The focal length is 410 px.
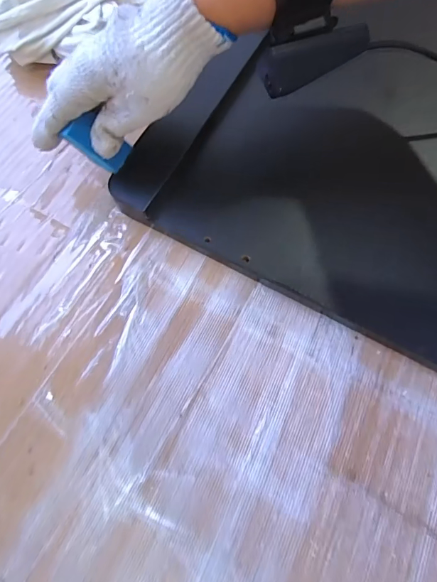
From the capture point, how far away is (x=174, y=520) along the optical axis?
0.27 metres

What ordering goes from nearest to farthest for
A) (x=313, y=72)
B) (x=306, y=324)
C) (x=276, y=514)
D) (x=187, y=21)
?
(x=187, y=21) → (x=313, y=72) → (x=276, y=514) → (x=306, y=324)

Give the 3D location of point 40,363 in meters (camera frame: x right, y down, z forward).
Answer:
(-0.121, 0.042, 0.292)

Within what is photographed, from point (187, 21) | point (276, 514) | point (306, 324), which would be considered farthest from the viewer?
point (306, 324)

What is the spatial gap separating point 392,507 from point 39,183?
0.34 meters

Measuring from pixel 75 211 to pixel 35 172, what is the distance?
57 mm

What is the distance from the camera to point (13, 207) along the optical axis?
0.33m

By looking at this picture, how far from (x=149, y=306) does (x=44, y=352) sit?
7.7 centimetres

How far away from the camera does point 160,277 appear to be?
0.31 meters

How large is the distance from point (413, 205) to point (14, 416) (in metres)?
0.32

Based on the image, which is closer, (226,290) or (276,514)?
(276,514)

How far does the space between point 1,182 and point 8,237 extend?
0.06 meters

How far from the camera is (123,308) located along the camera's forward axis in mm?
303

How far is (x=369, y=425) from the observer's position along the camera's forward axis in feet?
0.92

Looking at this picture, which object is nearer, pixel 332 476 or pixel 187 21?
pixel 187 21

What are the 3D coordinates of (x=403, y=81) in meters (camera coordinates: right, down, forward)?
(0.164, -0.189, 0.331)

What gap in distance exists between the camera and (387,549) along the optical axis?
26.5cm

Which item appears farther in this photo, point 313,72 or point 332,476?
point 332,476

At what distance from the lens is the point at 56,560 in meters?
0.26

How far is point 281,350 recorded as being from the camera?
293 mm

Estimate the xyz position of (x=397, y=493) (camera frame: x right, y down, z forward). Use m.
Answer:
(0.103, 0.109, 0.270)

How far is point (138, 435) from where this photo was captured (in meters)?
0.28

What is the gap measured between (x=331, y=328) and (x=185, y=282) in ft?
0.35
